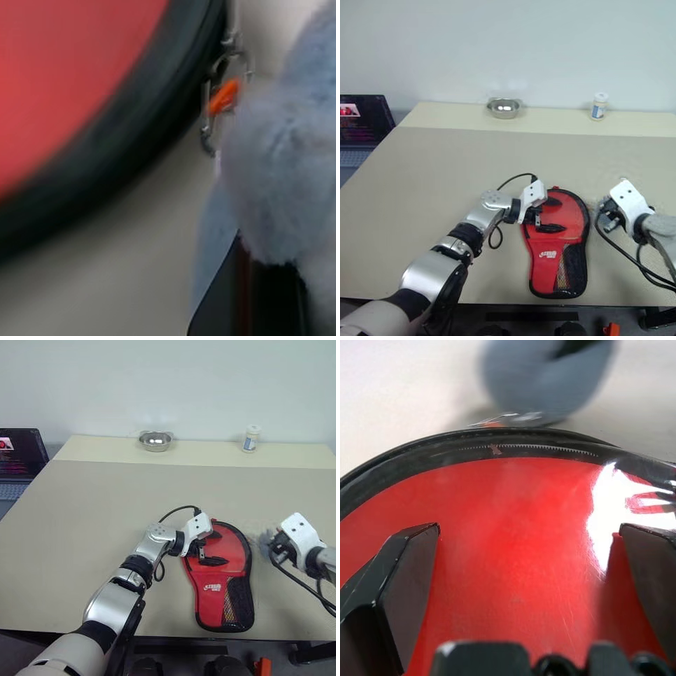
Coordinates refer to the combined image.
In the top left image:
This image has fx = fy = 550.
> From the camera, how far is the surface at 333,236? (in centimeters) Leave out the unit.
6.5
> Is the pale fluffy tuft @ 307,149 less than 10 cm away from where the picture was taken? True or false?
True.
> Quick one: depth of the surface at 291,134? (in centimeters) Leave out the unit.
6.0
